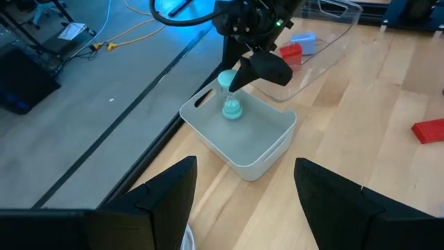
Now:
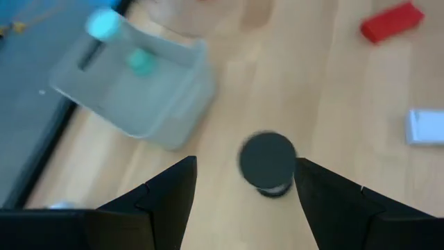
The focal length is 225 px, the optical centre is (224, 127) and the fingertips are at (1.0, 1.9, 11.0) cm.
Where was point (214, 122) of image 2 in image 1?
[284, 168]
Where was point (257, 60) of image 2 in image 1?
[324, 131]
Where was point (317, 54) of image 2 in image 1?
[372, 139]
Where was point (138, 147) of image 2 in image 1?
[221, 171]
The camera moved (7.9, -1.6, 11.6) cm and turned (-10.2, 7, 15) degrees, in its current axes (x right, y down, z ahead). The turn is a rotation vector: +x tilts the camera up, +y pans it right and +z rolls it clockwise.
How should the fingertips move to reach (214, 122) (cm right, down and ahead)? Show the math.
In image 1: (284, 168)
Lens distortion: small
Corrected for the turn = (284, 168) rotated by (10.2, -7, -15) degrees = (258, 115)
Shift in x = 258 - 214 = 44 px
Pixels from centre = 258 - 224 = 34 px
Depth = (focal length · move right - pixels from centre · move ahead) / shift = (225 · 7.9 - 34 · 11.6) / 44 = (1777.5 - 394.4) / 44 = 1383.1 / 44 = 31.4 cm
Right of the camera = (x - centre x) · depth / focal length = (214 - 224) · 31.4 / 225 = -1.4 cm
Down from the camera = (y - centre y) · depth / focal length = (122 - 127) · 31.4 / 225 = -0.7 cm
From the fingertips = (right, down, depth) - fingertips = (-1.4, -0.7, 31.4) - (1.0, 1.9, 11.0) = (-2.4, -2.6, 20.4) cm
Between the fingers? no
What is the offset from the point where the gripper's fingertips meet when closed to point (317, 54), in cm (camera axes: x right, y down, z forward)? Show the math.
In image 1: (372, 139)
Lens distortion: small, but the shift is too small to rely on once the turn is undone
Estimated depth ≈ 31.0 cm
Right of the camera = (x - centre x) · depth / focal length = (317 - 224) · 31.0 / 225 = 12.8 cm
Down from the camera = (y - centre y) · depth / focal length = (54 - 127) · 31.0 / 225 = -10.1 cm
From the fingertips = (right, down, depth) - fingertips = (12.8, -10.1, 31.0) - (1.0, 1.9, 11.0) = (11.8, -12.0, 20.0) cm
Between the fingers? no
